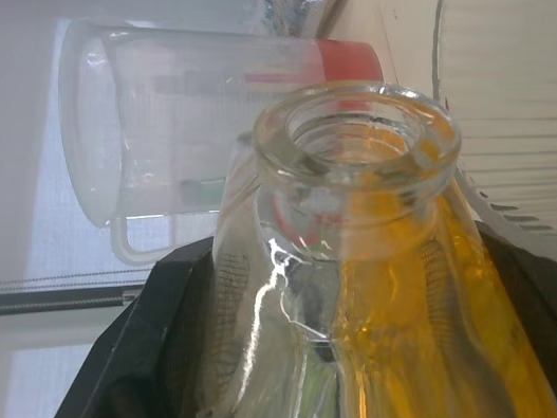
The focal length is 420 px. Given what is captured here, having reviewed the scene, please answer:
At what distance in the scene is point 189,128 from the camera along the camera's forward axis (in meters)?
0.329

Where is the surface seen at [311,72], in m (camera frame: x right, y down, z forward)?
(0.027, -0.113, 0.342)

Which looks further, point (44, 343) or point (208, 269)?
point (44, 343)

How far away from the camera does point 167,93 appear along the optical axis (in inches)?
12.79

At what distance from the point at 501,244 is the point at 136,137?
11.71 inches

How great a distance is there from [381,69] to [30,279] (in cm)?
60.6

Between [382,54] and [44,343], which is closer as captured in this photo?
[382,54]

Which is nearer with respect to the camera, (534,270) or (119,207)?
(534,270)

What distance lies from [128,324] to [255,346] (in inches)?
0.79

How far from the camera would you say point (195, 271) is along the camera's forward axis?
7.5 centimetres

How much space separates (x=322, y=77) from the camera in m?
0.341

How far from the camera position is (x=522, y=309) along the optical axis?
7.0 centimetres

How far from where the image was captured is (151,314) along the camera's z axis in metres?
0.066

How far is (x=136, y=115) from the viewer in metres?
0.322

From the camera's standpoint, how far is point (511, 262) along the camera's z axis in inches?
2.88

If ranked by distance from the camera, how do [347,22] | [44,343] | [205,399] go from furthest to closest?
1. [44,343]
2. [347,22]
3. [205,399]

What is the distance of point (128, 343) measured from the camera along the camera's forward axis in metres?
0.063

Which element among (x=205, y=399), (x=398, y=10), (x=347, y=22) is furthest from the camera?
(x=347, y=22)

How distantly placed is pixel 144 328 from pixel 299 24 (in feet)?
1.608

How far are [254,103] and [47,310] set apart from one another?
50.7cm

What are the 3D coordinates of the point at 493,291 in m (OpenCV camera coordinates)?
(0.039, 0.015, 0.073)

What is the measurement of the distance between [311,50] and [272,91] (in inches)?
2.32

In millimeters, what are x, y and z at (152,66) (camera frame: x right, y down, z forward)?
(-98, -112, 328)
